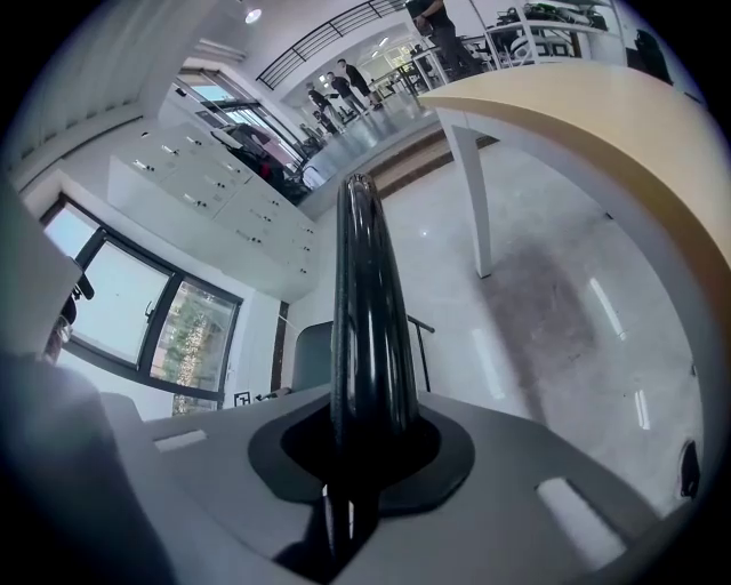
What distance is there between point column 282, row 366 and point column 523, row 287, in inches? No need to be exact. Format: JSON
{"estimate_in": 69}

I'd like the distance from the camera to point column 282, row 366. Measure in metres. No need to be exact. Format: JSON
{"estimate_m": 1.39}

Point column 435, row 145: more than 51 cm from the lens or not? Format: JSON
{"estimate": true}

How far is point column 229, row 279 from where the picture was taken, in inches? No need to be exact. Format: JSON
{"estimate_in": 51}

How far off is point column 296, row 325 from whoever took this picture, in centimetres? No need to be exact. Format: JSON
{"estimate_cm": 150}

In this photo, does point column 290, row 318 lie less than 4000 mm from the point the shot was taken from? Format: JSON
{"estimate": true}

